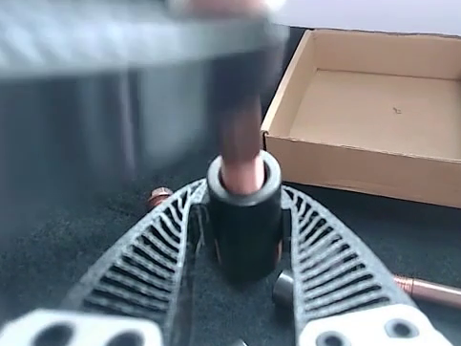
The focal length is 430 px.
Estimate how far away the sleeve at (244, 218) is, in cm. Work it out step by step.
Actual span ≈ 2.0 cm
Edge pixels: (209, 220), (282, 216)
Span in the image = √((282 - 209)² + (220 - 216)²) = 73 px
Depth = focal length · actual span / span in the image = 430 · 2.0 / 73 = 11.8 cm
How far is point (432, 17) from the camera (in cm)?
42.4
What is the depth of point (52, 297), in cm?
24.9
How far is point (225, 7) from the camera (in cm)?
7.2
